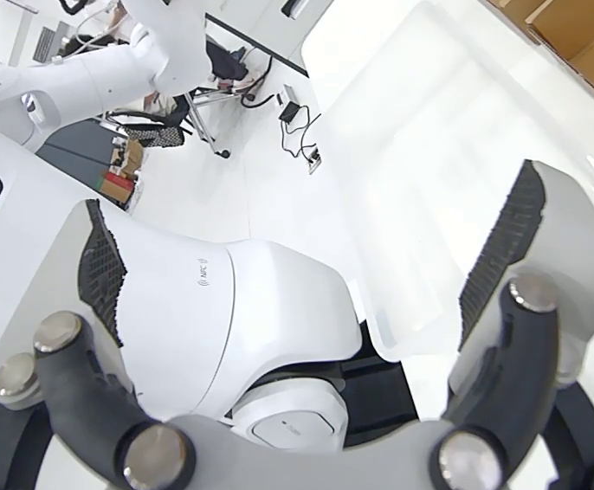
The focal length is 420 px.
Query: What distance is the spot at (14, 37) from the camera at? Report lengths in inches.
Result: About 231.9 in.
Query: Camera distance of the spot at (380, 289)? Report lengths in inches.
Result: Estimated at 14.8 in.
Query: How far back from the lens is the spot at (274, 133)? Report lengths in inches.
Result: I'd say 93.8 in.
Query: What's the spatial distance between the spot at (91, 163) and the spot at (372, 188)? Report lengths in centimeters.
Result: About 485.4 cm.
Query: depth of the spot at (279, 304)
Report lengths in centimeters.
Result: It's roughly 51.1 cm from the lens.
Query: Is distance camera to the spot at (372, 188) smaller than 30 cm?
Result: nope
